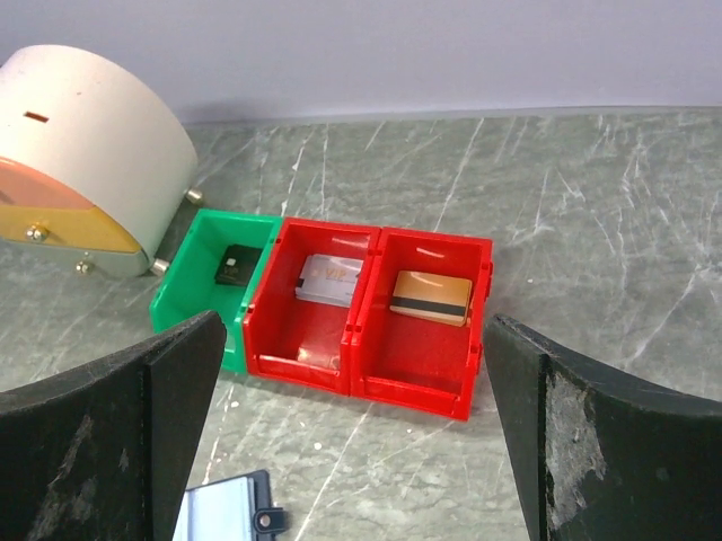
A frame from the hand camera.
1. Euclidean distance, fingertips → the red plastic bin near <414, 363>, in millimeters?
355 mm.
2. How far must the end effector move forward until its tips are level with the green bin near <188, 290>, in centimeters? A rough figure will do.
24 cm.
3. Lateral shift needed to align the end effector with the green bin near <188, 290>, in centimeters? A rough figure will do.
22 cm left.
